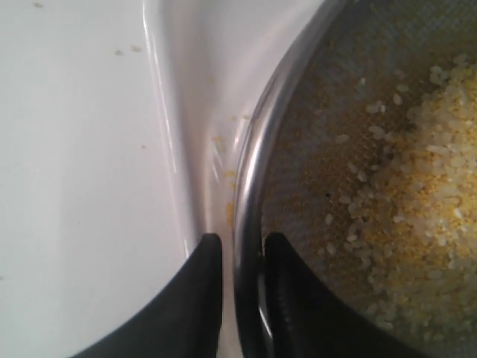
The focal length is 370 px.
tool tip to the white tray at (193,89), in tool frame

left 1.7 centimetres, then up 5.0 centimetres, then forward 2.9 centimetres

